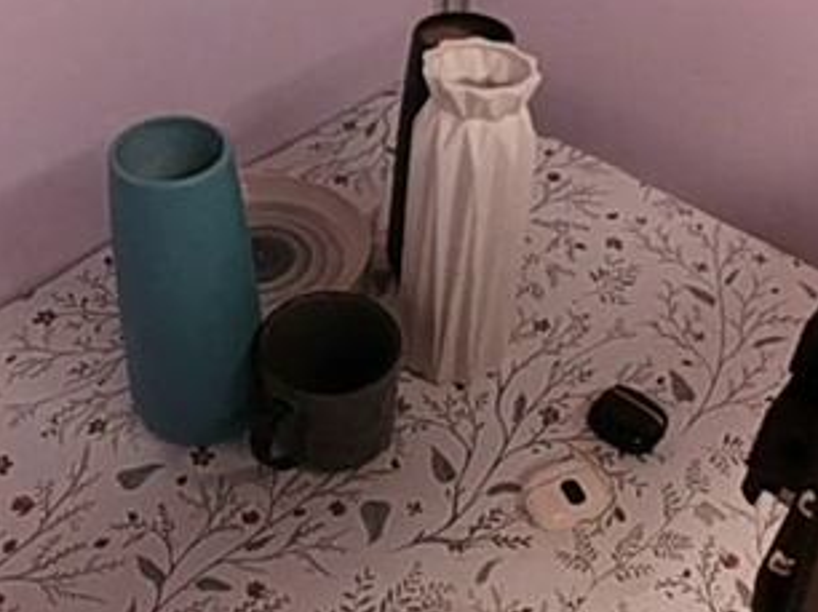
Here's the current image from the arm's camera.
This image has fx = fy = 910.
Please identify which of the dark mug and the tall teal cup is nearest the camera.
It looks like the tall teal cup is nearer.
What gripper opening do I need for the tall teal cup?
Looks like 8.2 cm.
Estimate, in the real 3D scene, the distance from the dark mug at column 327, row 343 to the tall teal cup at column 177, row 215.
Estimated: 15.7 cm.
